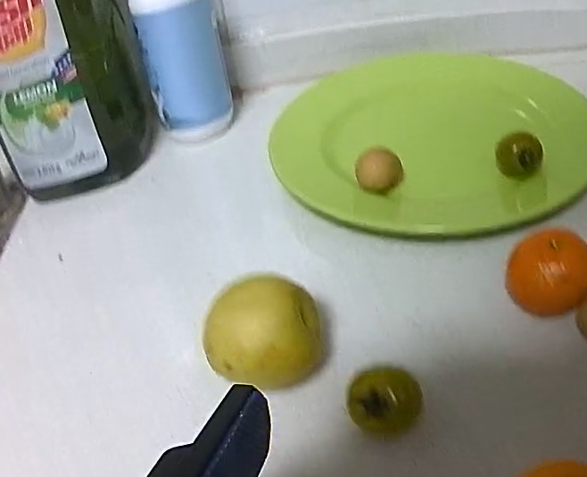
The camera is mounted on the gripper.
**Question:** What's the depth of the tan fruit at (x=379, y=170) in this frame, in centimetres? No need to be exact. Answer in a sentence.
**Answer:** I'd estimate 30 cm.

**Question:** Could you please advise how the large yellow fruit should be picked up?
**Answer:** Gently, to avoid bruising it

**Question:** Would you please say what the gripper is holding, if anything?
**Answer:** It doesn't appear to be holding anything

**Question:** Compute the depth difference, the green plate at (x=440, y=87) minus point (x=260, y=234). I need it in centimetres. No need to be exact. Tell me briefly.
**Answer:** 8 cm.

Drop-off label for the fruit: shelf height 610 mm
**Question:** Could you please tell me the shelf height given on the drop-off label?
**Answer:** The shelf height on the label is 610 mm.

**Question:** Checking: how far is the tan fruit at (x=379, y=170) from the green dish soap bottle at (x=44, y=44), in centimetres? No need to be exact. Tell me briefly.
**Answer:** Somewhere around 23 cm.

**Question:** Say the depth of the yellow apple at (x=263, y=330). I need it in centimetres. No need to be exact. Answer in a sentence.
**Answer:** The yellow apple at (x=263, y=330) sits about 21 cm away.

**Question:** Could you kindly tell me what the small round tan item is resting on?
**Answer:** The green plate

